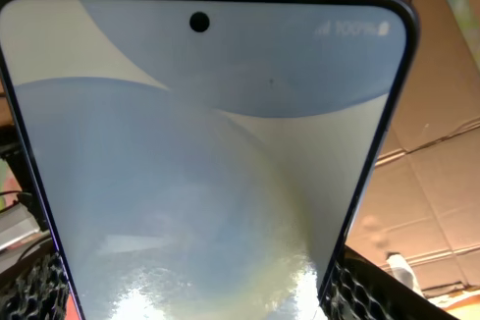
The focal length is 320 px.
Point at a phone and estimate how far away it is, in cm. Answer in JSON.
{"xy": [203, 94], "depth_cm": 6.1}
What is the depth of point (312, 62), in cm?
5.7
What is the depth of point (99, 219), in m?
0.079
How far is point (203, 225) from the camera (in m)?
0.078
